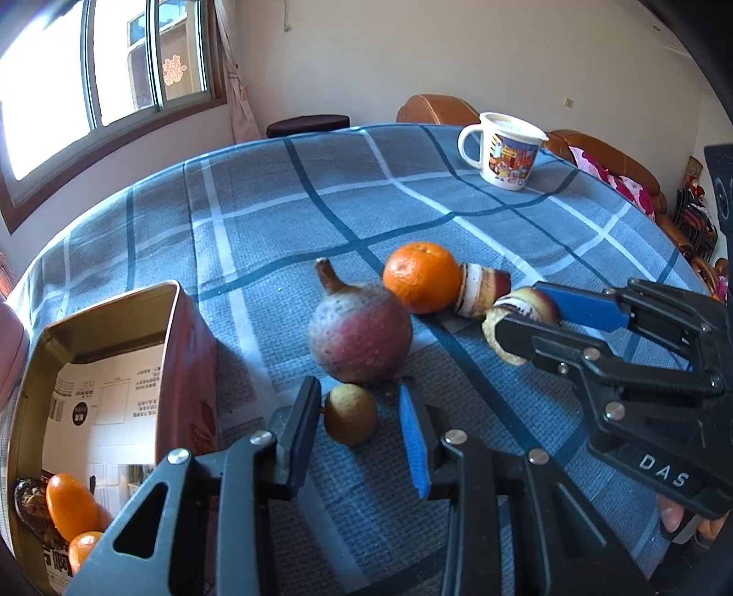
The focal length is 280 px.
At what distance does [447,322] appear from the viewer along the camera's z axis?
16.7 cm

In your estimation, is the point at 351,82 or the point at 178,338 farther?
the point at 351,82

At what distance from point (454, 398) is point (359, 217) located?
186 millimetres

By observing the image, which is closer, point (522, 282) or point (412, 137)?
point (522, 282)

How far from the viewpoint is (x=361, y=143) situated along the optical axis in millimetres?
312

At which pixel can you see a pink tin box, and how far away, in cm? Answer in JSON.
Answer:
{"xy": [183, 366], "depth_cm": 10.5}

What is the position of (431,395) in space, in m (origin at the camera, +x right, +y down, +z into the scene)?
(0.037, 0.041, 0.134)

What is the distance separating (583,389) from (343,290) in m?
0.105

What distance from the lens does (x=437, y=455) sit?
71 millimetres

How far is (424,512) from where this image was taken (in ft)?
0.311

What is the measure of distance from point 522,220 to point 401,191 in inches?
5.67

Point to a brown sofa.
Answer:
(609,160)

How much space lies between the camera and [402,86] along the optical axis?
166.7 centimetres

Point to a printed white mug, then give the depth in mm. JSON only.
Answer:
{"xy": [501, 149], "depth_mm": 287}

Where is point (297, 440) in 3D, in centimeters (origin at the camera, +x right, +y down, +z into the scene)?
(-1.8, 3.8, 7.8)

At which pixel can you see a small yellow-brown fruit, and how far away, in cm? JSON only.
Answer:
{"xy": [351, 414], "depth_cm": 10.8}

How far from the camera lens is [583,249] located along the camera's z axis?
23.5 cm

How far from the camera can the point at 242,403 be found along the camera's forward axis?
0.427ft

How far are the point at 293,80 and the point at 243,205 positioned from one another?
227.5cm

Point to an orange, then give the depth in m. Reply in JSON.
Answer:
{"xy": [421, 277], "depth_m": 0.153}

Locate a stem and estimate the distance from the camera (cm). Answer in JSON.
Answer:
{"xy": [329, 277], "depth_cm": 12.3}

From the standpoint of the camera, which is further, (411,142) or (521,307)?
(411,142)

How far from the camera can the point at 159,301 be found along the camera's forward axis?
0.428 feet
